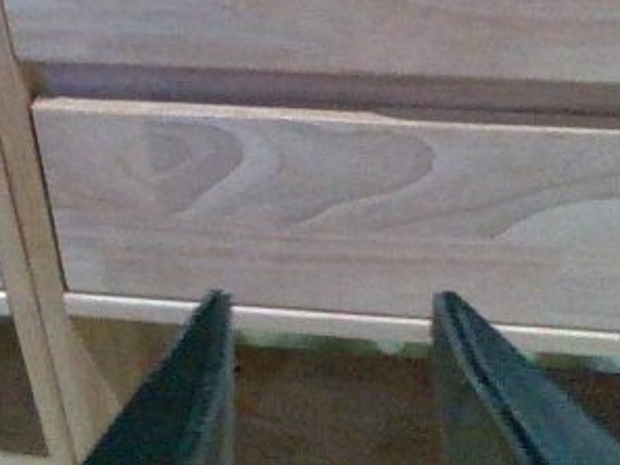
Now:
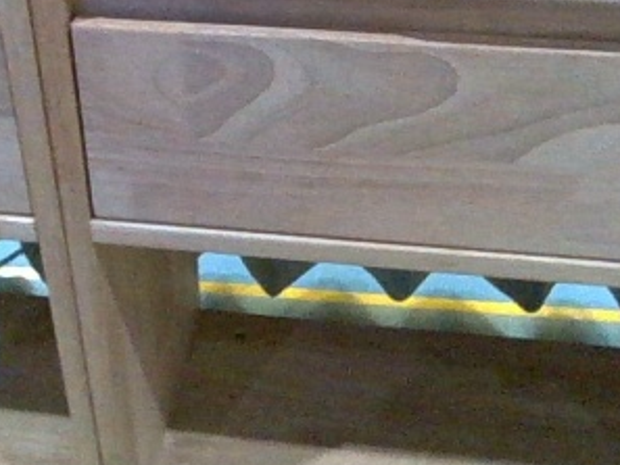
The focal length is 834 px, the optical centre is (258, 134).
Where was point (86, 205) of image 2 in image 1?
[58, 279]
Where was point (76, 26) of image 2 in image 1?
[36, 107]
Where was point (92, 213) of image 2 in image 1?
[65, 287]
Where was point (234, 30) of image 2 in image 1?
[200, 110]
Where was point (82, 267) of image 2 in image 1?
[58, 339]
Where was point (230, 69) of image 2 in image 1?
[198, 149]
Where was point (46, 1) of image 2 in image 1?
[5, 83]
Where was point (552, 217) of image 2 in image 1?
[537, 290]
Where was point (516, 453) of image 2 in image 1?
out of view
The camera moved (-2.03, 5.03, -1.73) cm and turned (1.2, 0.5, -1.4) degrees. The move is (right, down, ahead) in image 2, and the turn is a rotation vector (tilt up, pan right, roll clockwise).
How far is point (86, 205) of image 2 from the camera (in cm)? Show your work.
Same point in image 1: (58, 279)
Lens distortion: small
Without the rotation = (58, 279) rotated by (-1.2, -0.5, 1.4) degrees = (46, 292)
Parallax in y = 292 - 205 = 87 px
Pixels from centre = 292 - 134 = 158 px
Depth = (focal length × move down - pixels from centre × move ahead) / parallax = (834 × 5.03 - 158 × (-1.73)) / 87 = (4195.02 - (-273.34)) / 87 = 4468.36 / 87 = 51.4 cm
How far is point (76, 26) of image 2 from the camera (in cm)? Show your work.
Same point in image 1: (36, 107)
Lens distortion: small
Without the rotation = (36, 107) rotated by (-1.2, -0.5, 1.4) degrees = (29, 119)
Parallax in y = 119 - 26 = 93 px
Pixels from centre = 119 - 134 = -15 px
Depth = (focal length × move down - pixels from centre × move ahead) / parallax = (834 × 5.03 - (-15) × (-1.73)) / 93 = (4195.02 - 25.95) / 93 = 4169.07 / 93 = 44.8 cm
